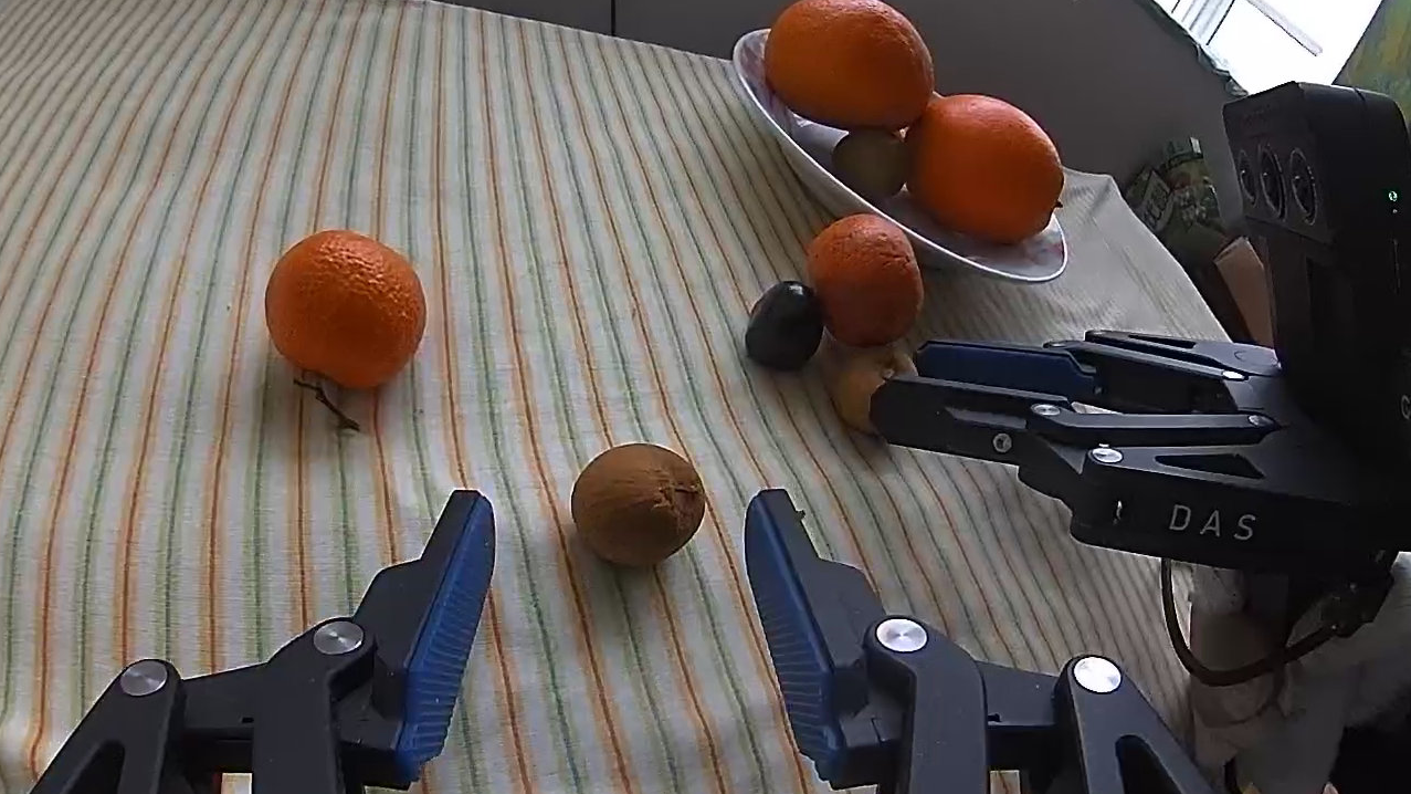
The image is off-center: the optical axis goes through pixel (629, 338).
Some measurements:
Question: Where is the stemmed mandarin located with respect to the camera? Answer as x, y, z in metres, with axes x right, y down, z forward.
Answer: (-0.056, -0.005, 0.130)

